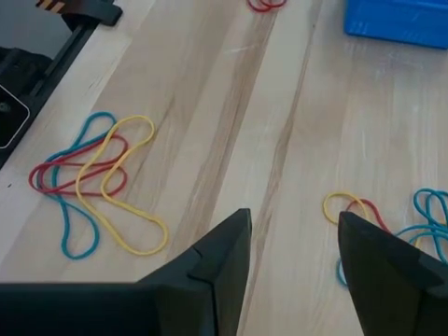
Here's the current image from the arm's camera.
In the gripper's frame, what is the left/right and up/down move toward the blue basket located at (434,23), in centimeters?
right: 15.8 cm; up: 8.7 cm

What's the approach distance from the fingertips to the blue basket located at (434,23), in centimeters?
24.3 cm

